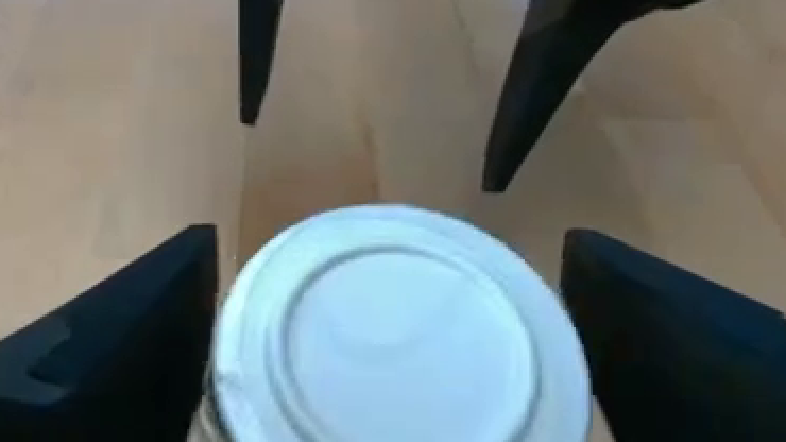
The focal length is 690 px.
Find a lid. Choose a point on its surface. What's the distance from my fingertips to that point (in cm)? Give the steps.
Where the fingertips would meet: pixel (373, 259), depth ≈ 11.0 cm
Lid: pixel (404, 396), depth ≈ 8.4 cm
Forward = object depth - fingertip depth = 8.4 - 11.0 = -2.6 cm
Right of the fingertips ≈ 0.2 cm
Down from the fingertips ≈ 1.3 cm
Total distance = √(forward² + right² + down²) = √((-2.6)² + 0.2² + 1.3²) = 2.9 cm
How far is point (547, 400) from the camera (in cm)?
8.6
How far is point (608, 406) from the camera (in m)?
0.092
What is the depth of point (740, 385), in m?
0.067
